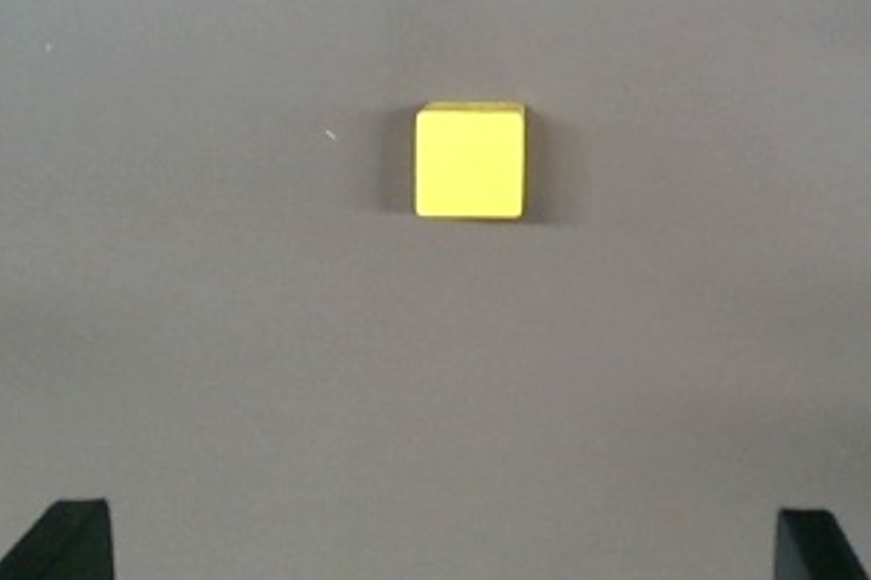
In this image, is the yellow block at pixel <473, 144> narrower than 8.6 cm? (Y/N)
Y
